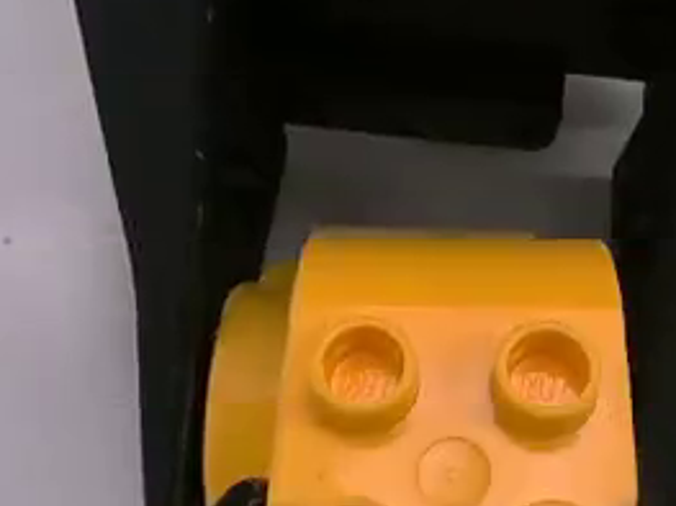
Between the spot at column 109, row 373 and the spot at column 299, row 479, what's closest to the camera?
The spot at column 299, row 479 sits closer.
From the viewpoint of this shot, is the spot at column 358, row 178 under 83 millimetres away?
Nope.
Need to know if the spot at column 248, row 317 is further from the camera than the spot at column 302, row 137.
Nope.
